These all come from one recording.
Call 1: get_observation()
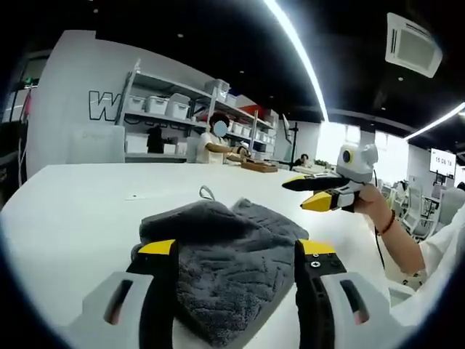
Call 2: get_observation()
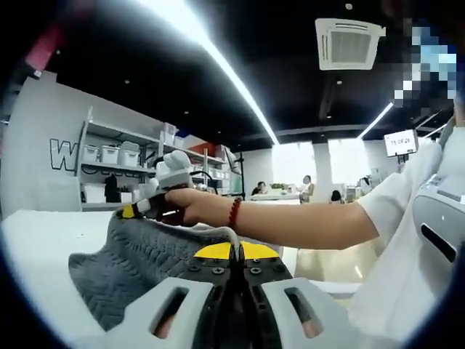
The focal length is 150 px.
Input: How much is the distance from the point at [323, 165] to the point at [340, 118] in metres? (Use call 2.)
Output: 1.99 m.
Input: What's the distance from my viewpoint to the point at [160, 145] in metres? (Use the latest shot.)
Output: 2.60 m.
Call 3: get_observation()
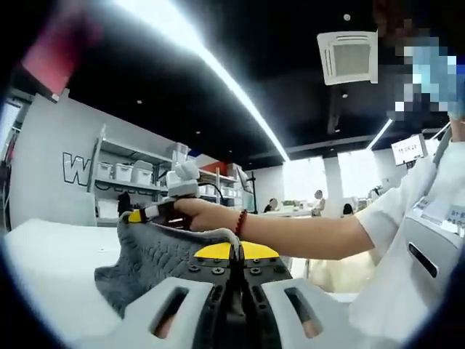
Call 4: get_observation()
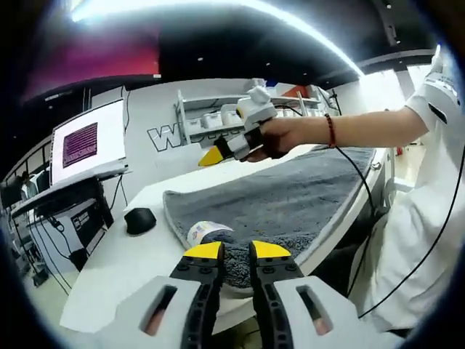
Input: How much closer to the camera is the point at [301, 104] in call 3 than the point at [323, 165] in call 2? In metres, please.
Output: 2.38 m.
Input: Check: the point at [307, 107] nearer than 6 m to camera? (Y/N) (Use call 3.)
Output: Y.
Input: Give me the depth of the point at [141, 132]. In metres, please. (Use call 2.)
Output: 2.81 m.
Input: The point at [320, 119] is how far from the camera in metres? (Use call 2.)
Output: 3.75 m.
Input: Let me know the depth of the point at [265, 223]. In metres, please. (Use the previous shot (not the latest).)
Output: 0.25 m.
